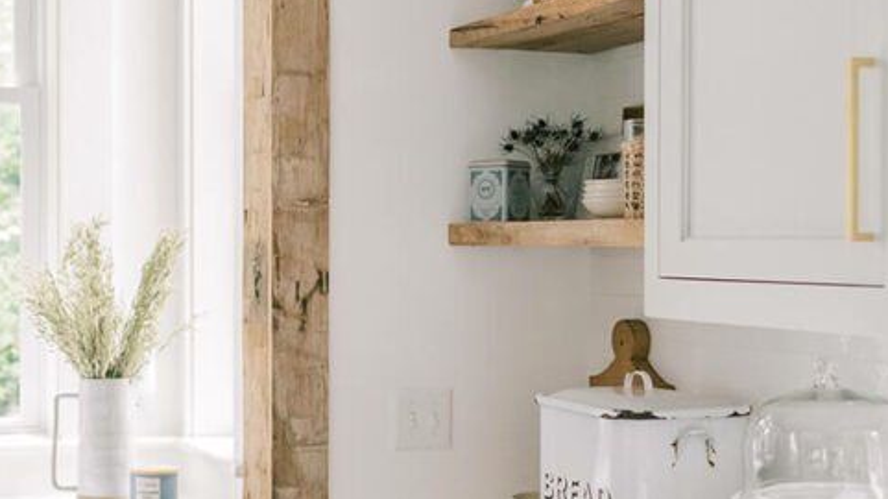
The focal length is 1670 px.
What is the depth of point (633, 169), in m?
2.498
